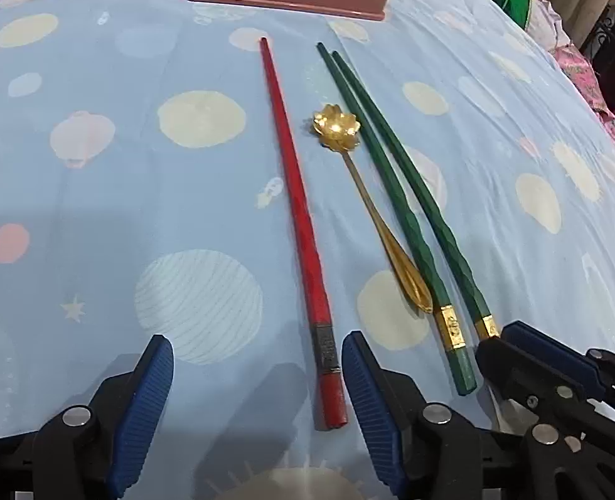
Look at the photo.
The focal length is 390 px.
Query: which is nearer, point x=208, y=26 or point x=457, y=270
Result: Point x=457, y=270
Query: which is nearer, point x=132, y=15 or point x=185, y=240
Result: Point x=185, y=240
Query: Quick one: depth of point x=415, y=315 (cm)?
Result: About 16 cm
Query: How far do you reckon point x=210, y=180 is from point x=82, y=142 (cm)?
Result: About 7 cm
